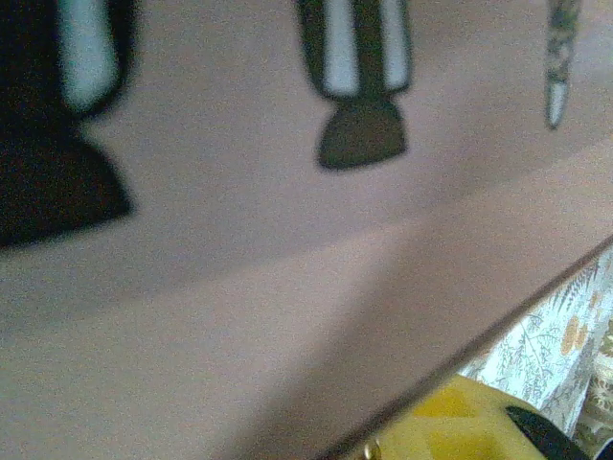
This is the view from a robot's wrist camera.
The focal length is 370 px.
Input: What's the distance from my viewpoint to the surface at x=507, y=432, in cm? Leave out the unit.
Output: 5.7
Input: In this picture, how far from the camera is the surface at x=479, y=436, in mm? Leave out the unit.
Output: 55
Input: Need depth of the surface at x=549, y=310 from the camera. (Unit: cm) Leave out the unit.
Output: 29.9
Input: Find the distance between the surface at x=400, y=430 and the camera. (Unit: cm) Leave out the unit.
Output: 5.9
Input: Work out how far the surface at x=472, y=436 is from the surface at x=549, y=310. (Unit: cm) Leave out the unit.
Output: 29.9
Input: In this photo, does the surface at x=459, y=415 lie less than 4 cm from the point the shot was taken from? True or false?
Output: False.
